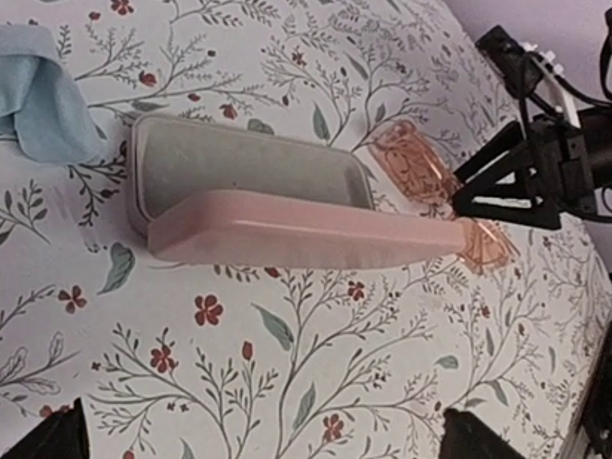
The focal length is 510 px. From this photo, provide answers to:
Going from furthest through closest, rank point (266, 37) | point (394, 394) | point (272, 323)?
point (266, 37), point (394, 394), point (272, 323)

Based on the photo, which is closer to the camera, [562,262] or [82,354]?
[82,354]

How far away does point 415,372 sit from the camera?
32.0 centimetres

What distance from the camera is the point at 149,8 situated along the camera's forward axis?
30.2 cm

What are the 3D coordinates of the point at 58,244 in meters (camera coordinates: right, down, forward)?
(-0.113, 0.008, 0.213)

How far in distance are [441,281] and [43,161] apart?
28.5 centimetres

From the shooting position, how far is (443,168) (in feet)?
1.209

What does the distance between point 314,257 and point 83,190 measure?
0.387ft

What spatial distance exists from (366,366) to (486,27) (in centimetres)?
55.2

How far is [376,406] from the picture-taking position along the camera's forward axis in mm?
290

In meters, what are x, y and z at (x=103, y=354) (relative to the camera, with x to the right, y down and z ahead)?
(-0.088, 0.057, 0.207)

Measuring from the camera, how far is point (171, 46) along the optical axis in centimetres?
30.0

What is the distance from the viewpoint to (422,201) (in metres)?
0.385

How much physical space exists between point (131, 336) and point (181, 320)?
27mm

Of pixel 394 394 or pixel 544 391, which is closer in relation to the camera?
pixel 394 394

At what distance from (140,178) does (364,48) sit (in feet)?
0.915

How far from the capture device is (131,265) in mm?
232

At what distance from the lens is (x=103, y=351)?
20.8 centimetres

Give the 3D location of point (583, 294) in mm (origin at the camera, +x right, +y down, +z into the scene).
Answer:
(326, 81, 535)

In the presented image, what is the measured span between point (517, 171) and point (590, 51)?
36.5cm

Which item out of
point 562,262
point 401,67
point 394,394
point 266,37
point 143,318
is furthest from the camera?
point 562,262

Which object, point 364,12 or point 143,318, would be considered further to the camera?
point 364,12

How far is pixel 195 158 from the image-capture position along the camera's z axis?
0.273 m
